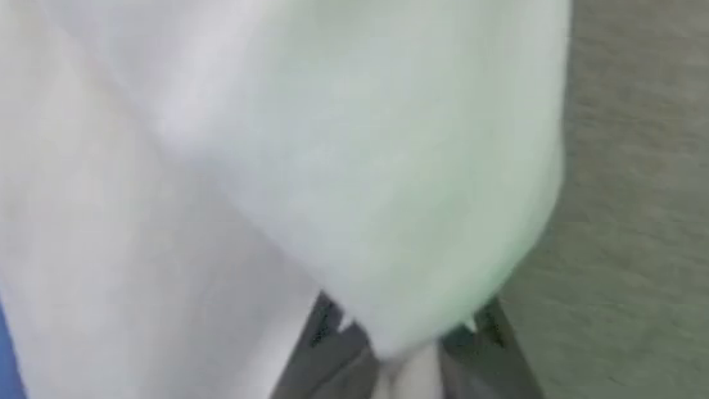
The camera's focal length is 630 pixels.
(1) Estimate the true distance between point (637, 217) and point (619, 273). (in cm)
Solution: About 1.0cm.
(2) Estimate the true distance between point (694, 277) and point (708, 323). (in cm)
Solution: About 0.8cm.
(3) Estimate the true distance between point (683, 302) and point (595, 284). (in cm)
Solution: About 1.5cm.
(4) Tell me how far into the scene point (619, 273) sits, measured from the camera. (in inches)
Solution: About 4.2in.
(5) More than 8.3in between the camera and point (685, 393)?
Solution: No.
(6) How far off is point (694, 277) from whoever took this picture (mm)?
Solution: About 103mm.
